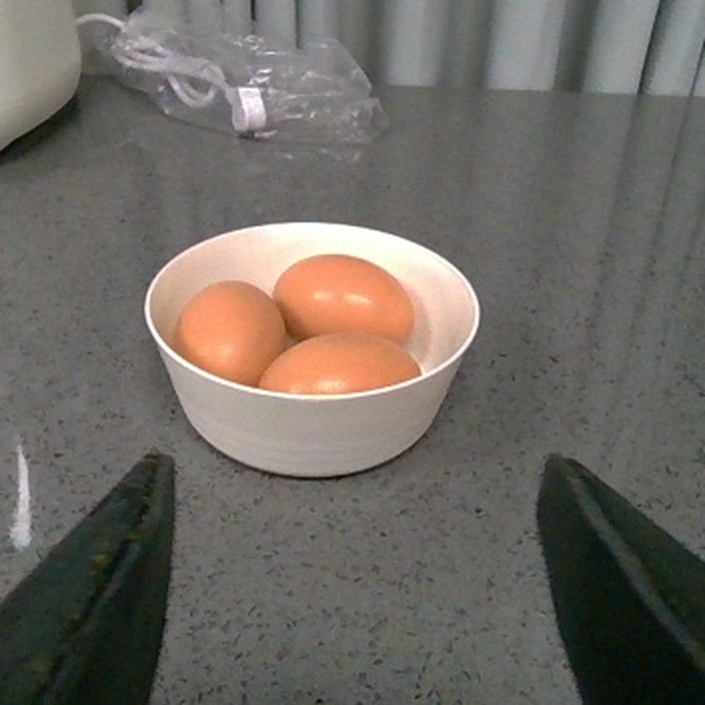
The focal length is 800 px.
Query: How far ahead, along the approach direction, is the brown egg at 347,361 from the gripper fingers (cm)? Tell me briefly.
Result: Roughly 13.8 cm.
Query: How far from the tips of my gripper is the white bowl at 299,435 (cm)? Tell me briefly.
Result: 15.1 cm away.
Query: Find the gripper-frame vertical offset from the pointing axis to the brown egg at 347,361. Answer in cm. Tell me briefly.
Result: Move 7.6 cm down.
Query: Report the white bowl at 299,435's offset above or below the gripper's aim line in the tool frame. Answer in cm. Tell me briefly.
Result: Move 9.2 cm down.
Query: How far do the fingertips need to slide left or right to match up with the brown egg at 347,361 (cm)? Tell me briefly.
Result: For the brown egg at 347,361: 1.3 cm right.
